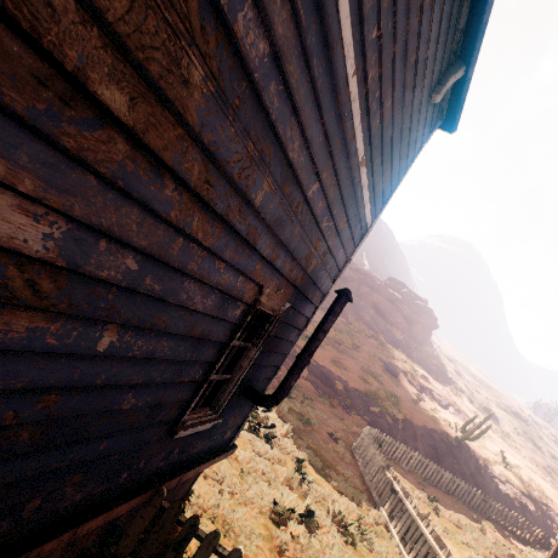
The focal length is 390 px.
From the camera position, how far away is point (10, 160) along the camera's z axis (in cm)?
133

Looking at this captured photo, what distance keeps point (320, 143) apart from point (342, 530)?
25.9 ft

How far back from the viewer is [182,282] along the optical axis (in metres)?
2.55

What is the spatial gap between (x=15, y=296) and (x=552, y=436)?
73.5m

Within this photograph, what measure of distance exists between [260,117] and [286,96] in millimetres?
263

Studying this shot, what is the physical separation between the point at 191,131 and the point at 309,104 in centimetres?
113

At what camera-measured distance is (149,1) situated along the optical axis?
1.46m

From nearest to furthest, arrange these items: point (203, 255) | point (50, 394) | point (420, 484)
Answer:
point (50, 394) < point (203, 255) < point (420, 484)

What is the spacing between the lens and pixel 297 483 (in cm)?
870

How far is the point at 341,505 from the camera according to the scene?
8.98 m

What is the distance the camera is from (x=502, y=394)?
58724 millimetres

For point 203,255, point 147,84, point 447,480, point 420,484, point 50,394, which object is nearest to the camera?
point 147,84

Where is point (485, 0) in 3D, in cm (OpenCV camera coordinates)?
(212, -283, 419)

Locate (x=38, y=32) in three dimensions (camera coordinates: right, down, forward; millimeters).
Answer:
(-719, -732, 1224)

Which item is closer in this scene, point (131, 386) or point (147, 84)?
point (147, 84)

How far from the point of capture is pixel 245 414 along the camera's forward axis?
575 centimetres

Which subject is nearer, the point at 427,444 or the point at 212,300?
the point at 212,300

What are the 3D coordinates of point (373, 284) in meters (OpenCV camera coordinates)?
(11.58, 0.82, 47.68)

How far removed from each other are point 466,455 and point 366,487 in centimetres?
1307

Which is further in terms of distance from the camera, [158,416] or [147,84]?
[158,416]

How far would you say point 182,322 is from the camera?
280 centimetres

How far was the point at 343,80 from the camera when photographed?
2973 mm

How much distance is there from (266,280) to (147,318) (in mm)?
1480
